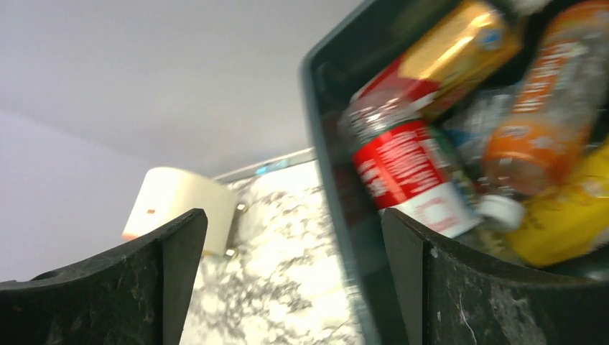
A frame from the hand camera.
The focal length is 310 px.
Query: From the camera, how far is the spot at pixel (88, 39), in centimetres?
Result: 50.9 centimetres from the camera.
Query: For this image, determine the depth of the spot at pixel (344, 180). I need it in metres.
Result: Roughly 0.238 metres.
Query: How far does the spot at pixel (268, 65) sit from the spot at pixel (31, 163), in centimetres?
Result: ~70.0 centimetres
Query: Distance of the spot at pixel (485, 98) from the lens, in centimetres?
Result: 29.8 centimetres or so.
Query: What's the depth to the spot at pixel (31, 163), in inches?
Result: Around 30.8 inches.
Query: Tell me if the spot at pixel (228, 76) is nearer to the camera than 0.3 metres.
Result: no
